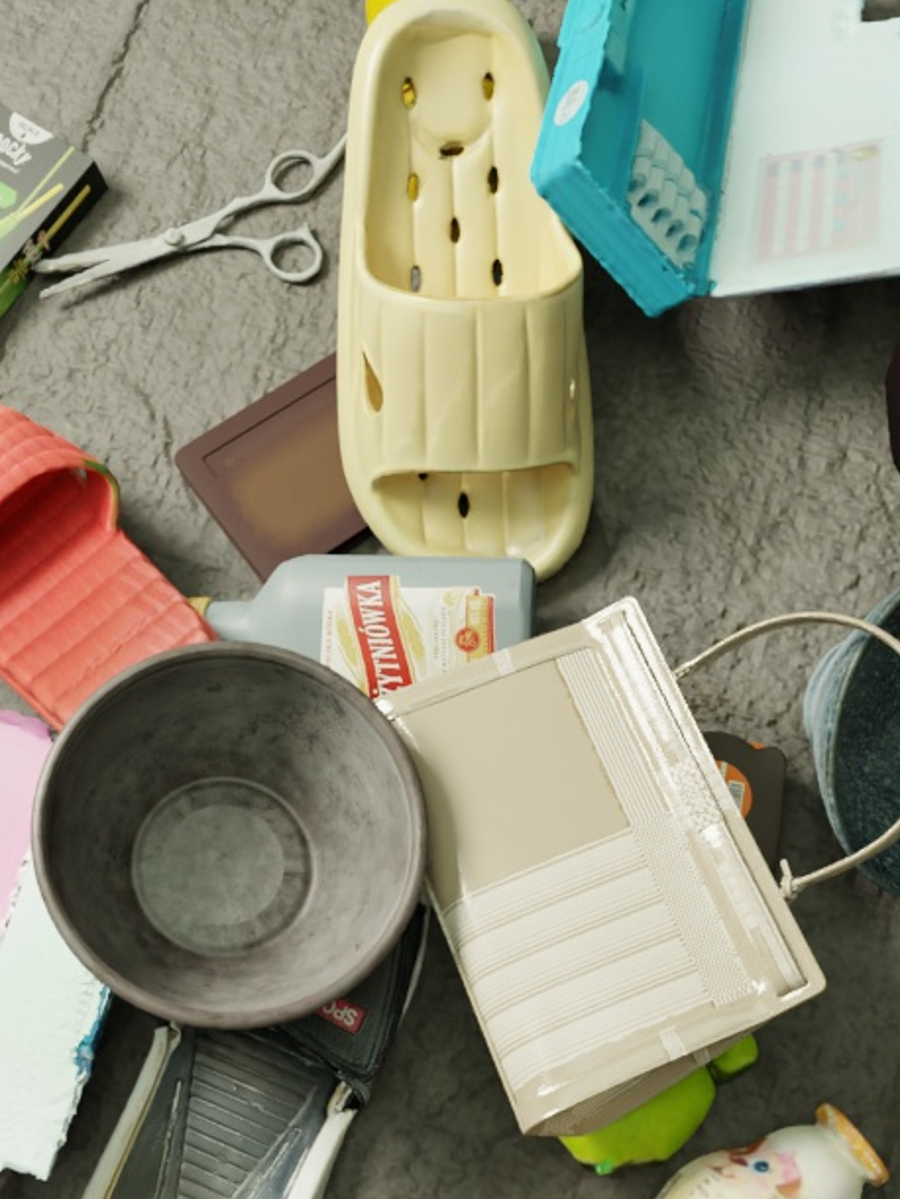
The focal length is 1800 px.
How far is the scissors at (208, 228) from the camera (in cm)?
88.7
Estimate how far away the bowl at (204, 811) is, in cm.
68.7
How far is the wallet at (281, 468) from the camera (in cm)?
83.1
